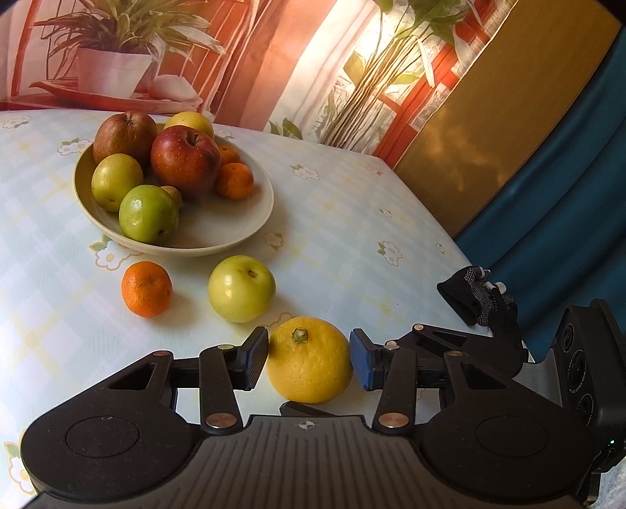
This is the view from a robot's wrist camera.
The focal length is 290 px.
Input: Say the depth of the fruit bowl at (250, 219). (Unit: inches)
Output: 10.1 in
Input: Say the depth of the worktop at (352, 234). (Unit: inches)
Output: 13.7 in
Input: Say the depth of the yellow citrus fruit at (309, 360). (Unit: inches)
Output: 5.5 in
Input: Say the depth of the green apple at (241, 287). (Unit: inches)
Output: 7.0 in
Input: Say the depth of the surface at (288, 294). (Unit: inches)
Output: 9.6 in
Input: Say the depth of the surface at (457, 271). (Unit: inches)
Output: 17.0 in
